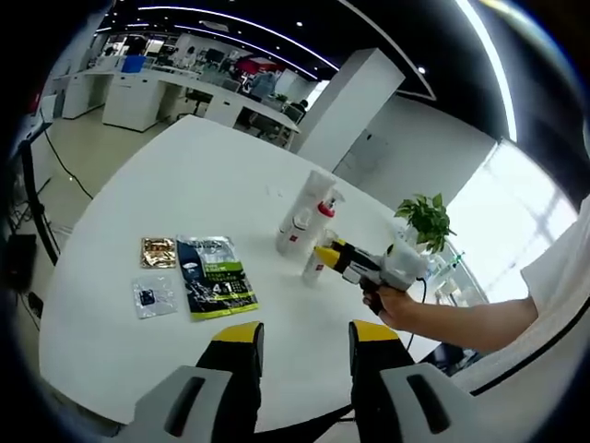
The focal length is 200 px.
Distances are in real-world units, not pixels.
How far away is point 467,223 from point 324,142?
235.2 centimetres

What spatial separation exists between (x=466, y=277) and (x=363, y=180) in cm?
233.8

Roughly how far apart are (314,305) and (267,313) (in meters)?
0.11

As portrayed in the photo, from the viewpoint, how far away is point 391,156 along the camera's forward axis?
2867 mm

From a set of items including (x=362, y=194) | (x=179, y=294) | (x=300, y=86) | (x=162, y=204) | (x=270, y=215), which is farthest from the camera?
(x=300, y=86)

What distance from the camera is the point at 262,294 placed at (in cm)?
32.4

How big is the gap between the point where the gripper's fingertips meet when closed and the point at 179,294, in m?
0.21

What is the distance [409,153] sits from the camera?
2590 millimetres

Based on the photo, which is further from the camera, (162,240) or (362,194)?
(362,194)

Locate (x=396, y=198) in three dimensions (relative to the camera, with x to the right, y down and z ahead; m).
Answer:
(1.428, -0.524, 2.703)

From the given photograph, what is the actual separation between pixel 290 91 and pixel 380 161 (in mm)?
3556

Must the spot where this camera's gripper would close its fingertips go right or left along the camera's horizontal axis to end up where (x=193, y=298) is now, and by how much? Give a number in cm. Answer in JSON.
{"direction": "left", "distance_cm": 15.9}

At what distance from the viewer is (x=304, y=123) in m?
2.83

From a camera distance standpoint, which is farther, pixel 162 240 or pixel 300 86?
pixel 300 86

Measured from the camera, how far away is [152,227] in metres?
0.27

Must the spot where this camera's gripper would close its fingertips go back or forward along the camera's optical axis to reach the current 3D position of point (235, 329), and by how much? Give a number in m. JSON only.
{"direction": "back", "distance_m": 0.033}

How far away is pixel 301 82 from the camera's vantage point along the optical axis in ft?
14.23

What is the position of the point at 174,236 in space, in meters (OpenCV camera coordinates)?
(-0.230, 0.006, 0.294)

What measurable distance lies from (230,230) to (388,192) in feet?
9.67

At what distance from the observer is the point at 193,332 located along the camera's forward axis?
0.684 feet

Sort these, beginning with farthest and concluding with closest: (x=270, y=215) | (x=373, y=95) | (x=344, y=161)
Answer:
(x=344, y=161)
(x=373, y=95)
(x=270, y=215)

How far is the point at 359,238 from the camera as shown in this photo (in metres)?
0.74

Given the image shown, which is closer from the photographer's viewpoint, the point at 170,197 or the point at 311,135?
the point at 170,197

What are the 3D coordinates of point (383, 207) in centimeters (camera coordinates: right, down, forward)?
(66.8, -21.6, 150.8)

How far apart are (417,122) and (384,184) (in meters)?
1.31

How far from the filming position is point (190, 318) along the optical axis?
22.0cm

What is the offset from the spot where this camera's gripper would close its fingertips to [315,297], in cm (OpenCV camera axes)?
(2.8, 8.4, 26.7)
